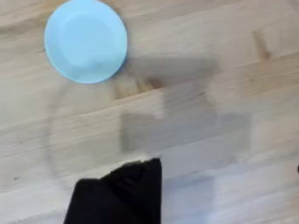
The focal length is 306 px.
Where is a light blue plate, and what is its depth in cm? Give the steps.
Position in the image: (86, 38)
Edge pixels: (44, 40), (127, 40)
Span in the image = 127 - 44 = 83 px
True span ~ 11.5 cm
Depth = focal length * true span / span in the image = 306 * 11.5 / 83 = 42.4 cm
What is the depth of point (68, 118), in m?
0.451
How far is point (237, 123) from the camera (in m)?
0.468
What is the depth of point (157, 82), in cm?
45.1
